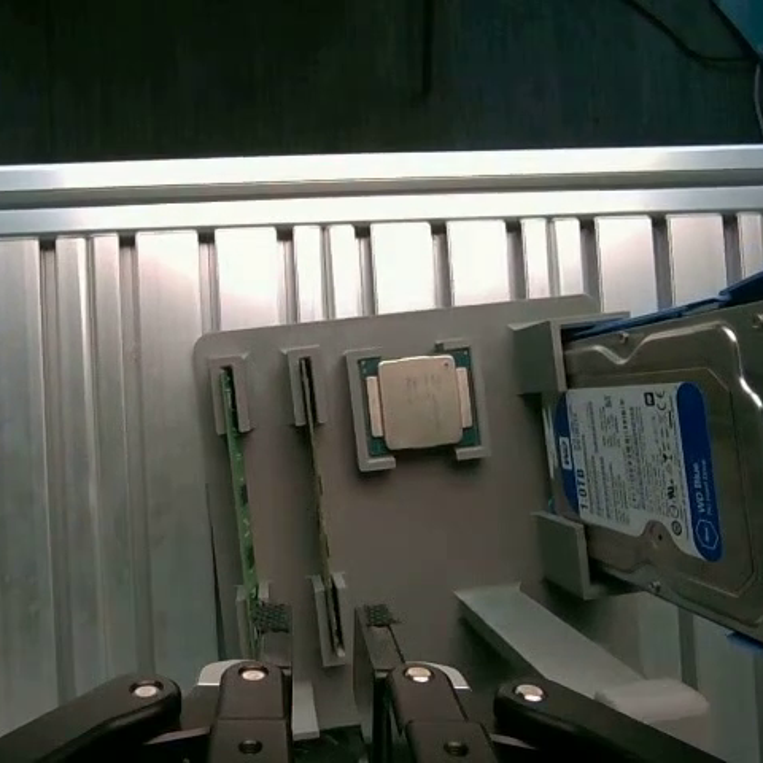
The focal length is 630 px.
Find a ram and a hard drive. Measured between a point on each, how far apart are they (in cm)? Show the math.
Ram: at (236, 507), depth ≈ 27.8 cm
Hard drive: at (654, 463), depth ≈ 22.5 cm
Gap across the image ≈ 15.8 cm
Depth gap = 27.8 − 22.5 = 5.3 cm
Total distance = √(gap across the image² + depth gap²) = √(15.8² + 5.3²) = 16.7 cm
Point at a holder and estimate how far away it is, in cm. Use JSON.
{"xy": [422, 539], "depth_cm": 30.9}
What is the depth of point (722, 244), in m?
0.333
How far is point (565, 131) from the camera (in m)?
1.230
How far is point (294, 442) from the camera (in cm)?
30.7
